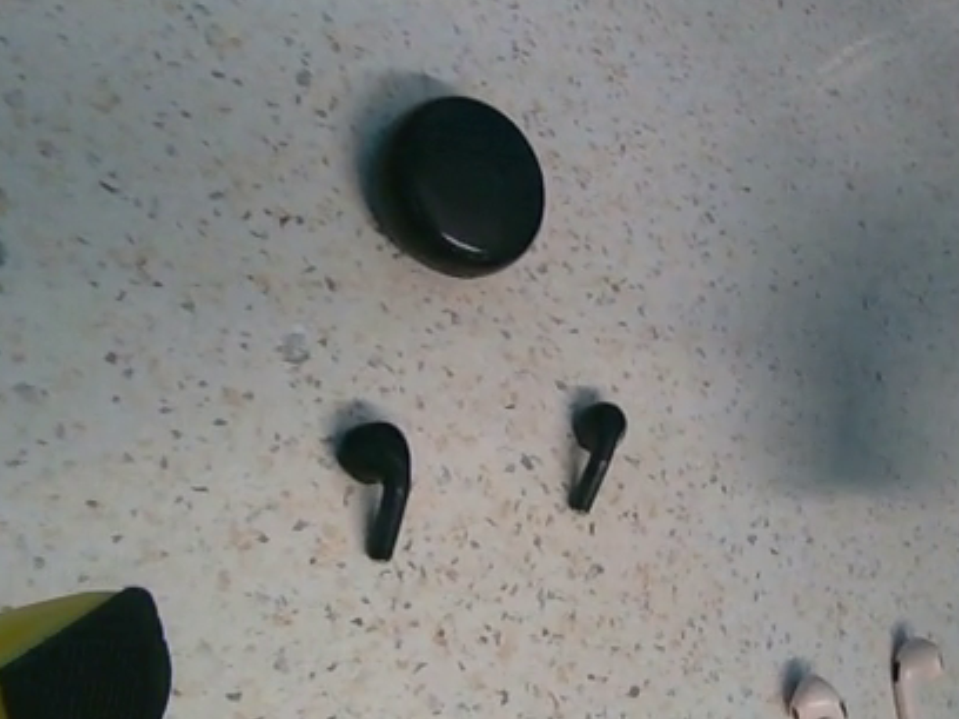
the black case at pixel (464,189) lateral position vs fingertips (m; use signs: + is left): +0.037
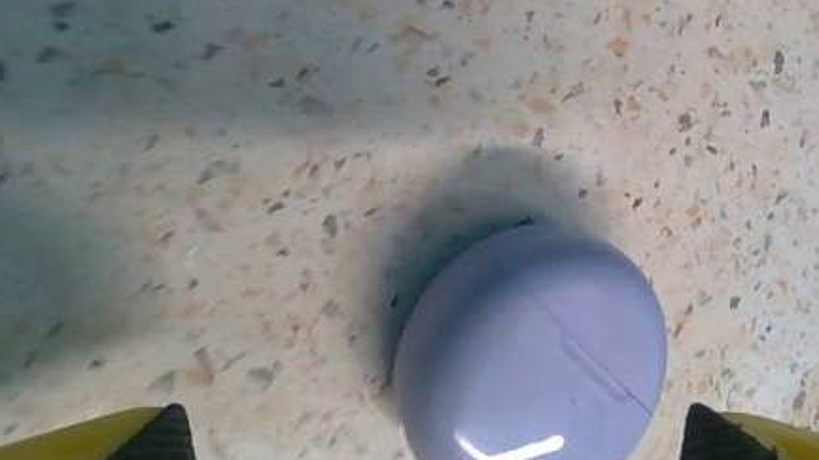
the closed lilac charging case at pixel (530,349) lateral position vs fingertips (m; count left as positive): -0.014
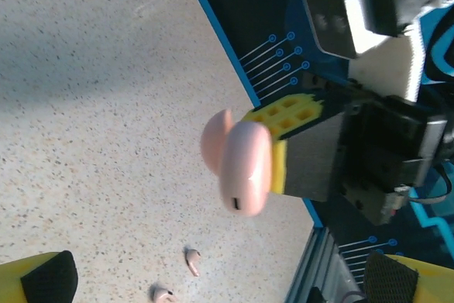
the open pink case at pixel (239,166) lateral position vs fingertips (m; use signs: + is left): -0.008
